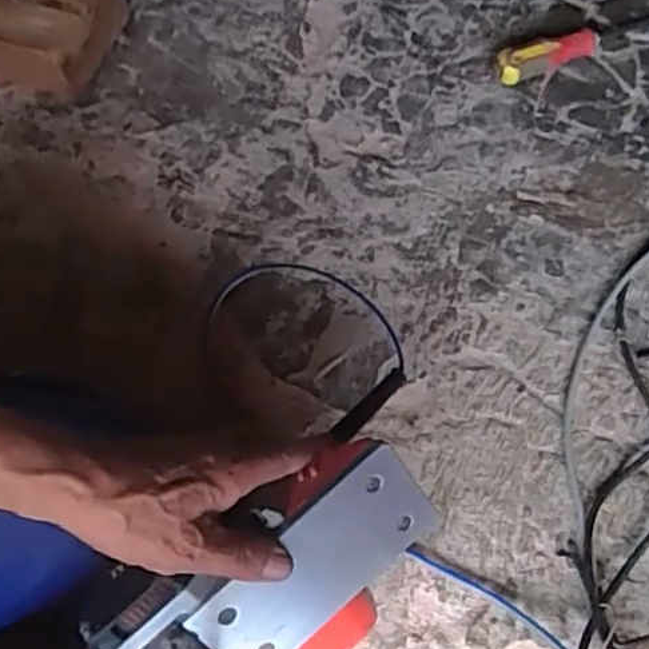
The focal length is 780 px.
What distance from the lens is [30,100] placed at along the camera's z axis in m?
0.80

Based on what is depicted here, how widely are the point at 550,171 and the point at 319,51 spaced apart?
0.868 ft

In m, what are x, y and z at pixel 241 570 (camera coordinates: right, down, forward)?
(-0.045, 0.138, 0.429)

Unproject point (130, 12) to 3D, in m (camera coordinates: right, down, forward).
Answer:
(-0.187, -0.303, 0.844)

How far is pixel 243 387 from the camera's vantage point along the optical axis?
63.7cm

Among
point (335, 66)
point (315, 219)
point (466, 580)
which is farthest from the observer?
point (335, 66)

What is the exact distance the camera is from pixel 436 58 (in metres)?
0.82

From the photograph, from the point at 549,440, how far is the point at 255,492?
0.880ft

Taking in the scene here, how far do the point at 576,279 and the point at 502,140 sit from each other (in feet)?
0.54

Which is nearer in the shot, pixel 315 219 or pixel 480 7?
pixel 315 219

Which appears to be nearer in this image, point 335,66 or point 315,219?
point 315,219

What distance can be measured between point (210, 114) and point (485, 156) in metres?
0.26

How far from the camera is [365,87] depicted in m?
0.80

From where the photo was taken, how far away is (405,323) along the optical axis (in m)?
0.66

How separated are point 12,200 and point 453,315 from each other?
1.339 feet

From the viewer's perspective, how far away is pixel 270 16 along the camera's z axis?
0.84m

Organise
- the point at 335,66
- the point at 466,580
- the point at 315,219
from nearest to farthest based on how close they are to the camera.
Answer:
the point at 466,580
the point at 315,219
the point at 335,66

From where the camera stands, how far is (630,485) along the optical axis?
1.928 ft

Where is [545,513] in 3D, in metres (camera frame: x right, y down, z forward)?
(0.172, 0.147, 0.579)

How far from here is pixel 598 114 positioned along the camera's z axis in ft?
2.53

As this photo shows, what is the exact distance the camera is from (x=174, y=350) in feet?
2.14

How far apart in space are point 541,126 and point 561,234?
13.0cm
